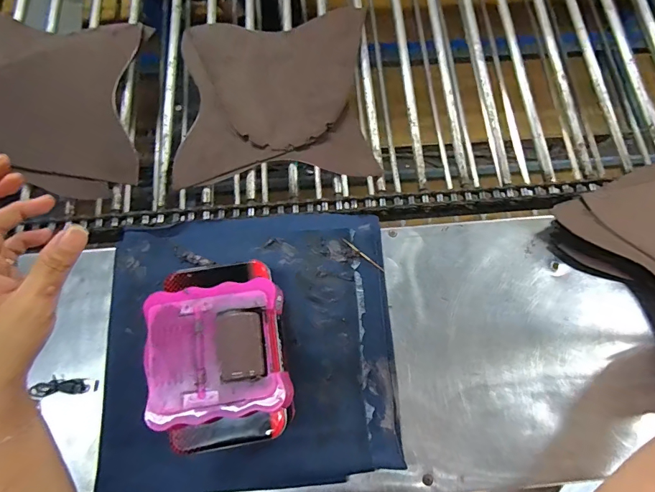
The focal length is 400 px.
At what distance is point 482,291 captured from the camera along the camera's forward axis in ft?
1.531

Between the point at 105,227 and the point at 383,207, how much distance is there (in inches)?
14.05

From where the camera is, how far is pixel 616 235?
46.2 centimetres

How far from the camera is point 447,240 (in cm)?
49.2

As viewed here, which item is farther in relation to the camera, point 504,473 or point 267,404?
point 504,473

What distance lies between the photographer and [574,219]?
470 mm

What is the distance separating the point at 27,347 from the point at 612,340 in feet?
1.791

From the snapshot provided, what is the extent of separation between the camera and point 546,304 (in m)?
0.458

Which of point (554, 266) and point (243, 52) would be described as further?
point (243, 52)

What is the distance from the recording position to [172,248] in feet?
1.602

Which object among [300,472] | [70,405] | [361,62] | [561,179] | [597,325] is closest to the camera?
[300,472]

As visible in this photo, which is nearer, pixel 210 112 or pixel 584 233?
pixel 584 233

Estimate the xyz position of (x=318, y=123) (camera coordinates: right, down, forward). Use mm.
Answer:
(-11, -167, 557)

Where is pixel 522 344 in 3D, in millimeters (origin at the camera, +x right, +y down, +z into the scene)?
(223, 112, 444)

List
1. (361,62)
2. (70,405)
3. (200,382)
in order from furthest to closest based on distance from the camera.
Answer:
1. (70,405)
2. (361,62)
3. (200,382)

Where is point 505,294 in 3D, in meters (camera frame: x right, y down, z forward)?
(0.213, 0.057, 0.465)

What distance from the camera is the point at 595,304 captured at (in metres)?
0.456

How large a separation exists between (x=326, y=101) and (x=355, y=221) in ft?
0.603

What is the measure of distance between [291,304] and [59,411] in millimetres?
644

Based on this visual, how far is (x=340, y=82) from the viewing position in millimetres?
573

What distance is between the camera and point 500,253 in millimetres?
481

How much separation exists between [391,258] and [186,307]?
0.243 m

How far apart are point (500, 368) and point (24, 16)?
843mm
